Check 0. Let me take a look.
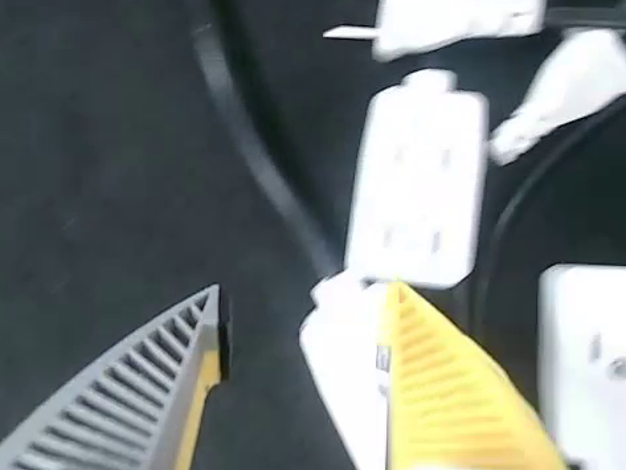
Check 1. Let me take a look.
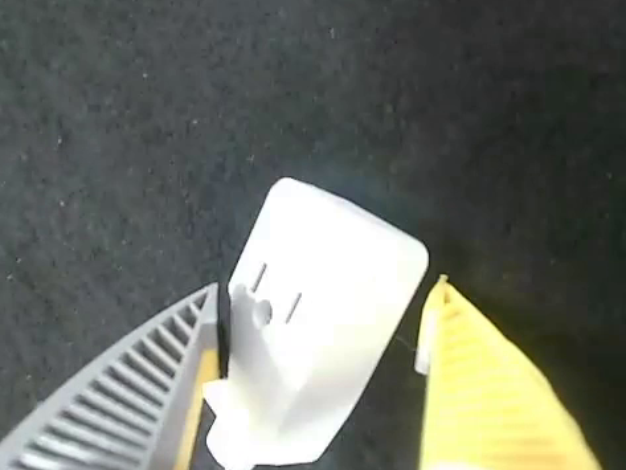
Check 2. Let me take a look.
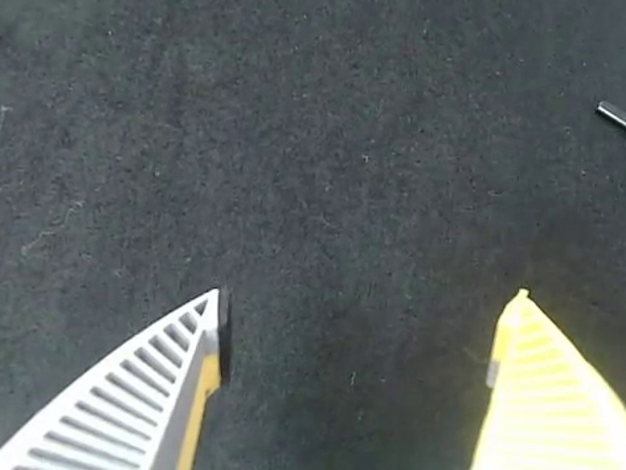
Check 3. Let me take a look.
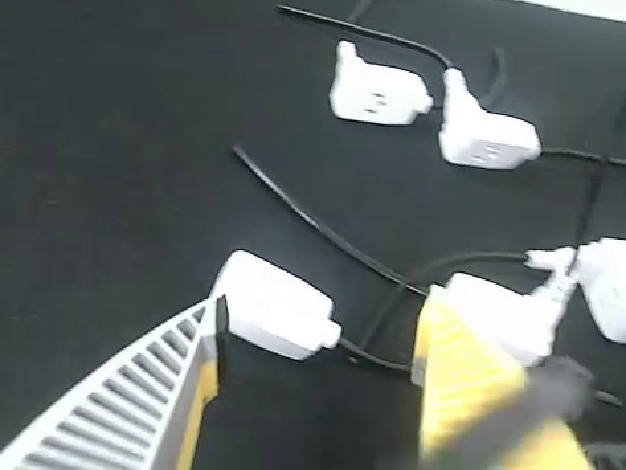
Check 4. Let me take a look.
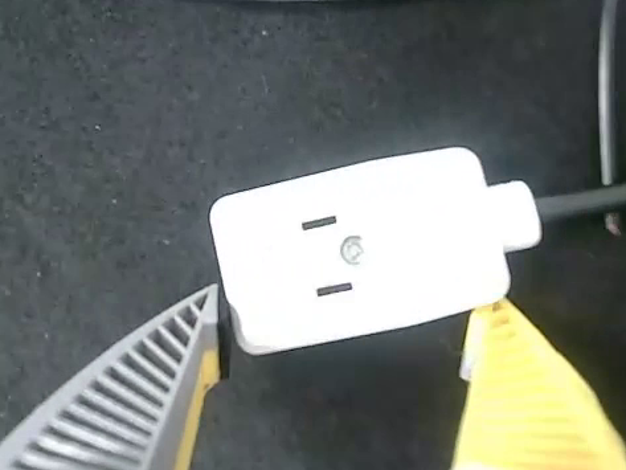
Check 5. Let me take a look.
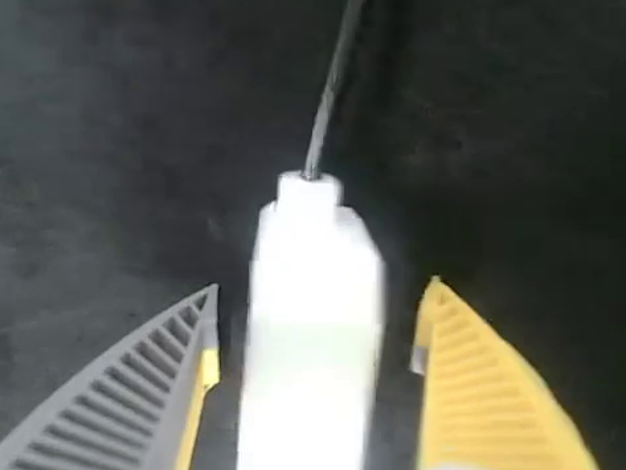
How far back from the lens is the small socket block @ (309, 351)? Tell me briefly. Roughly 4.5 inches.
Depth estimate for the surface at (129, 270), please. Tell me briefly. Around 5.6 inches.
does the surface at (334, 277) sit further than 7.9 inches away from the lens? No.
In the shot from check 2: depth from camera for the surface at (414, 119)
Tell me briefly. Roughly 9.4 inches from the viewpoint.
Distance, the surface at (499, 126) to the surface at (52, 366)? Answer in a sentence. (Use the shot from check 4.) It's about 5.7 inches.
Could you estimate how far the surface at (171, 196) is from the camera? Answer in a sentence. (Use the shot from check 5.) The surface at (171, 196) sits about 5.4 inches away.
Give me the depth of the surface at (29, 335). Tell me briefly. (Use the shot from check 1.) Depth: 6.4 inches.
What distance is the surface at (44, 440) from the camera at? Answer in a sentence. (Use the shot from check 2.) It's roughly 3.4 inches from the lens.
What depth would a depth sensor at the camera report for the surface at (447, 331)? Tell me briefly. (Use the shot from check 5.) Maybe 4.6 inches.
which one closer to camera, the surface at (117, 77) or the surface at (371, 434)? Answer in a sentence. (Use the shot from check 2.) The surface at (371, 434) is nearer the lens.
